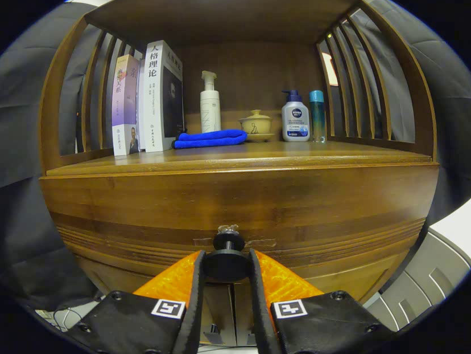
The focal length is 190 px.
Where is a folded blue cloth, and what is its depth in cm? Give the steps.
Position in the image: (211, 138)
Edges: (175, 141), (247, 136)
Size in pixels = √((247 − 175)² + (141 − 136)²) = 72 px
Physical size ≈ 13.4 cm
Depth = focal length × physical size / size in pixels = 190 × 13.4 / 72 = 35.4 cm
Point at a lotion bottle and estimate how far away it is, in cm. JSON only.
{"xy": [295, 117], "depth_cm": 37.6}
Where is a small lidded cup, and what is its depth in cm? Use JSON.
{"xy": [255, 123], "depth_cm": 38.3}
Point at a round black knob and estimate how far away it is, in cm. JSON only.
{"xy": [228, 256], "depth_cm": 12.6}
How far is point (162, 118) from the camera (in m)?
0.305
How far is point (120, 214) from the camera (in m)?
0.167
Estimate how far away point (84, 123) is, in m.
0.245
